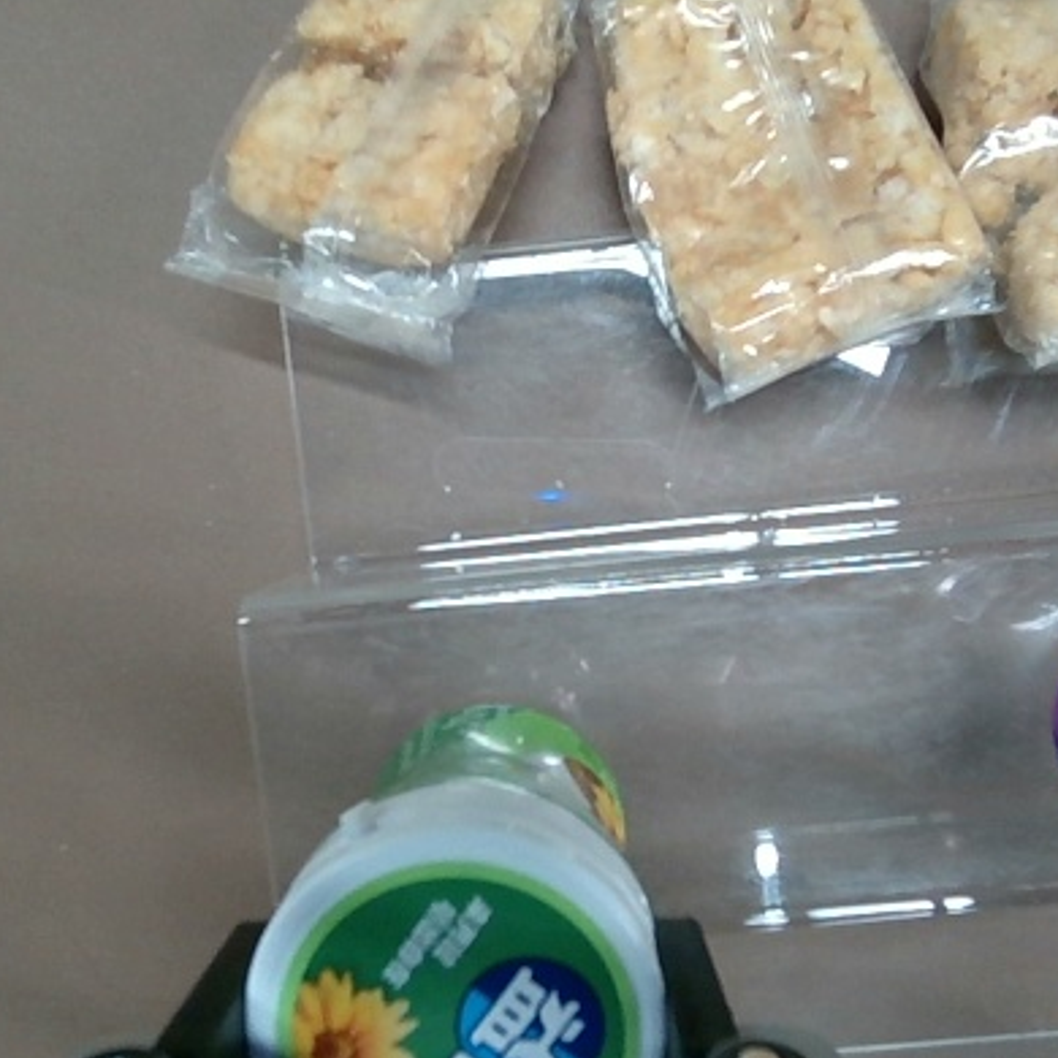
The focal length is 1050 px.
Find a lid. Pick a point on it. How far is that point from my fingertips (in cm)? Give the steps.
Where the fingertips would meet: pixel (475, 960), depth: about 15.5 cm
Lid: pixel (454, 986), depth: about 12.6 cm
Forward = object depth - fingertip depth = 12.6 - 15.5 = -2.9 cm
Right of the fingertips: about -0.1 cm
Down from the fingertips: about -0.7 cm
Total distance = sqrt(forward^2 + right^2 + down^2) = sqrt((-2.9)^2 + (-0.1)^2 + (-0.7)^2) = 3.0 cm
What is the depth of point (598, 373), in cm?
29.0
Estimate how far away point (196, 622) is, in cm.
30.0
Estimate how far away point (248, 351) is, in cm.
29.4
